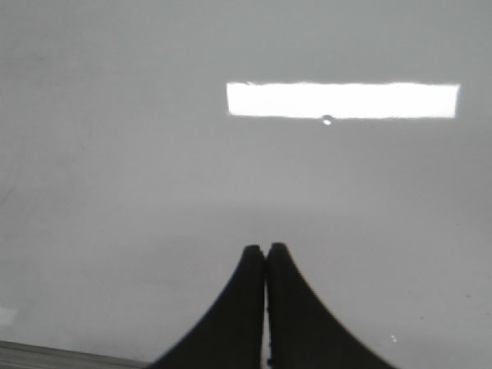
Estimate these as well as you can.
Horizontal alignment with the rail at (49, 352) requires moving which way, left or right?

Left

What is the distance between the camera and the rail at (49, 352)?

7.3 in

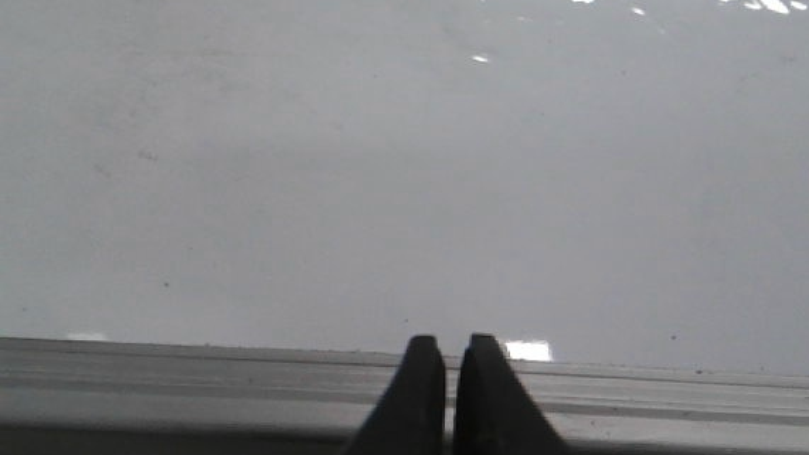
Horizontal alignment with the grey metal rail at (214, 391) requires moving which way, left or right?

Left

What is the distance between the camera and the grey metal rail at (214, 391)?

6.5 in

